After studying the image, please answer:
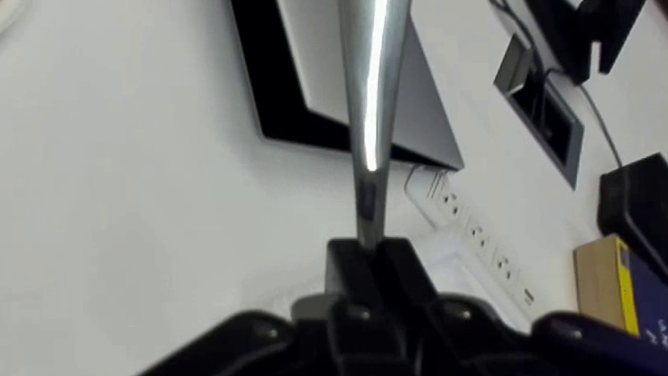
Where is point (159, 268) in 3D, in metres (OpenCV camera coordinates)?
(-0.093, 0.043, 0.341)

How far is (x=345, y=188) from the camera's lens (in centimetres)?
49.9

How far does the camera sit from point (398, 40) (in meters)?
0.177

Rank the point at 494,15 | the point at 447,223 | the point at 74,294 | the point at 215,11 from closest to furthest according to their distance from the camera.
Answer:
the point at 74,294, the point at 215,11, the point at 447,223, the point at 494,15

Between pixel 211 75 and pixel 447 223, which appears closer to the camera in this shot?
pixel 211 75

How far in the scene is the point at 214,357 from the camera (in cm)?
11.0

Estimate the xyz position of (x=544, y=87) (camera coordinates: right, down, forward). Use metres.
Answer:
(0.268, -0.129, 0.910)

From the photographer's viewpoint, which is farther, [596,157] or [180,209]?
[596,157]

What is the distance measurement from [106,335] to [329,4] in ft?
1.014

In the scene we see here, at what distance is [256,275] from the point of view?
39.3cm

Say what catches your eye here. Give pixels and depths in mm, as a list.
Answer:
- spoon (374, 72): 175 mm

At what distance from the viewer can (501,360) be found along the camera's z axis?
108mm

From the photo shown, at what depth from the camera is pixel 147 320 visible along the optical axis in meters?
0.322

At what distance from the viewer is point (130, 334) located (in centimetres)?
31.2

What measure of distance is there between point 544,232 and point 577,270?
0.192 ft

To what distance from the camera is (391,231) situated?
1.710 ft

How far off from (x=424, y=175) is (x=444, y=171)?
31 millimetres

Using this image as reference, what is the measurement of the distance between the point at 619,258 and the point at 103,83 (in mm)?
565
